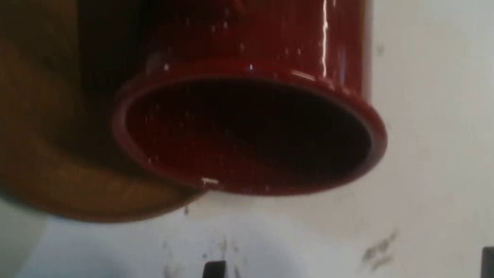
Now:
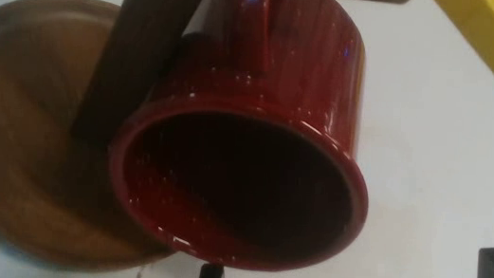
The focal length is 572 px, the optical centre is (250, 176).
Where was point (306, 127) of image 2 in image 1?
[294, 76]
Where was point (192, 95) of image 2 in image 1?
[166, 67]
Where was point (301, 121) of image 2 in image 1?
[288, 70]
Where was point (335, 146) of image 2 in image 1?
[331, 87]
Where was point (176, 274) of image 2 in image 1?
[223, 202]
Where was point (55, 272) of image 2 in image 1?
[105, 228]
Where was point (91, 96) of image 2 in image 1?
[86, 55]
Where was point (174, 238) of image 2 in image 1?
[204, 180]
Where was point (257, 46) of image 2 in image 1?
out of view
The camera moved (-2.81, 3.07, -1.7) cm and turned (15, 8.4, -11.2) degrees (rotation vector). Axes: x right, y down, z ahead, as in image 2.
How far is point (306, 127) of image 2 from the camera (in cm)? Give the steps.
In image 1: (294, 76)
Lens distortion: small
Corrected for the turn = (294, 76) rotated by (-15, -8.4, 11.2) degrees = (214, 228)
Disparity in y = 228 − 127 = 101 px
Pixels from centre = 228 − 176 = 52 px
Depth = (focal length × move down − pixels from centre × move ahead) / disparity = (572 × 3.07 − 52 × (-1.7)) / 101 = (1756.04 − (-88.4)) / 101 = 1844.44 / 101 = 18.3 cm
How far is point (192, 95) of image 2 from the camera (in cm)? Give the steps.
In image 1: (166, 67)
Lens distortion: small
Corrected for the turn = (166, 67) rotated by (-15, -8.4, 11.2) degrees = (89, 194)
Disparity in x = 89 − 192 = -103 px
Pixels from centre = 89 − 250 = -161 px
Depth = (focal length × move right − pixels from centre × move ahead) / disparity = (572 × (-2.81) − (-161) × (-1.7)) / (-103) = (-1607.32 − 273.7) / (-103) = -1881.02 / (-103) = 18.3 cm
